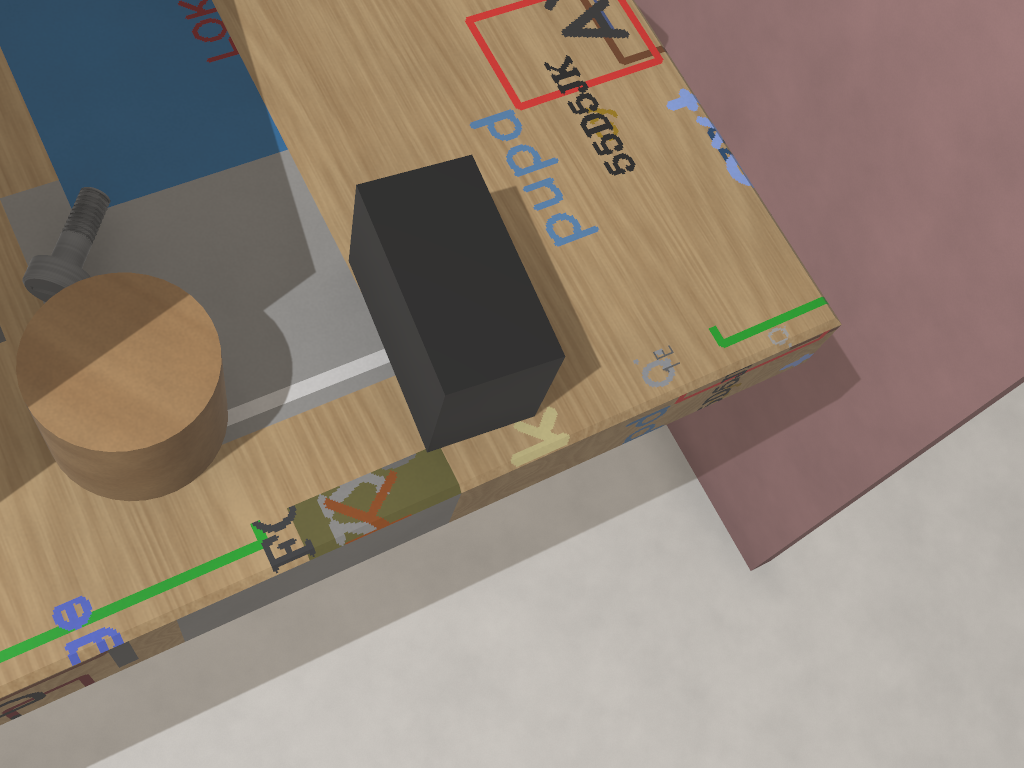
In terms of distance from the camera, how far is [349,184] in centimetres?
32.8

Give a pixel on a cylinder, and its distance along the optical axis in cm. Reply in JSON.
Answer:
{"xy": [125, 385], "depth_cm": 25.9}

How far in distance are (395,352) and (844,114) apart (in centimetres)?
45.8

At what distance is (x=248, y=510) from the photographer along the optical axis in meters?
0.288

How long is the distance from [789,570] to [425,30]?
0.744 meters

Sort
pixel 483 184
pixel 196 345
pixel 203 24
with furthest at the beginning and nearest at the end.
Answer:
1. pixel 203 24
2. pixel 483 184
3. pixel 196 345

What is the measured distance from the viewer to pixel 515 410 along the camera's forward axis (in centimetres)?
29.9

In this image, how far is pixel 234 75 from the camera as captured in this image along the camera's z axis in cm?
33.6

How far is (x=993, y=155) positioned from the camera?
0.590m

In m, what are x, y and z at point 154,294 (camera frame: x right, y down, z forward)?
(-0.080, -0.020, 0.269)

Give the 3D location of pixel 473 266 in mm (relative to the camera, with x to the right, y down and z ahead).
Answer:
(-9, -28, 282)

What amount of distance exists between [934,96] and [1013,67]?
55 mm

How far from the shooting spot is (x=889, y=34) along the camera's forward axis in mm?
622

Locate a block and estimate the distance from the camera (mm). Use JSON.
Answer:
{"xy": [451, 301], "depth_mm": 277}

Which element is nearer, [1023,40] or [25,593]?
[25,593]

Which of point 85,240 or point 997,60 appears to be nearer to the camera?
point 85,240

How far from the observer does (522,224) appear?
0.333m

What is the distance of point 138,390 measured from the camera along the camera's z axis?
0.850ft

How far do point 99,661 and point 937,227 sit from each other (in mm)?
511
